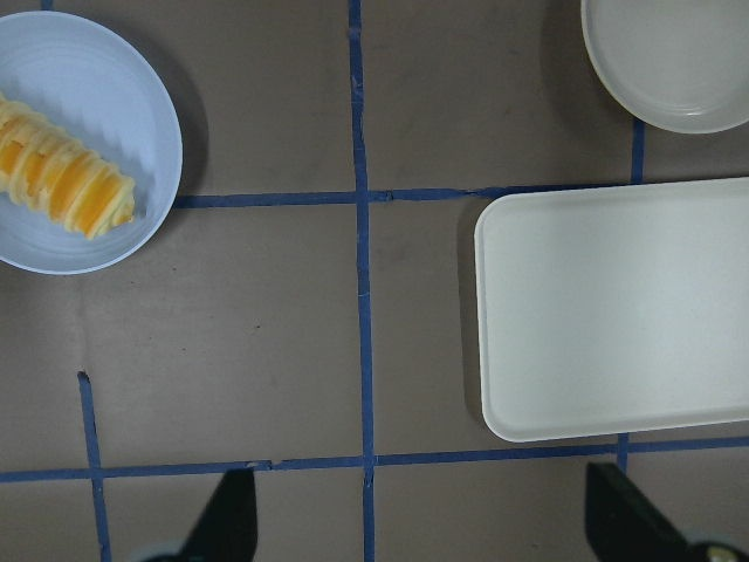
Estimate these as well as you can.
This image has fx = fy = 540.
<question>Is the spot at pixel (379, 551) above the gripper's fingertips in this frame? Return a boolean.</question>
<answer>false</answer>
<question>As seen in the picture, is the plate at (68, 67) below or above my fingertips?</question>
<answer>above</answer>
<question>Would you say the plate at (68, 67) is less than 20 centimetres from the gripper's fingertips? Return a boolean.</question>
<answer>false</answer>
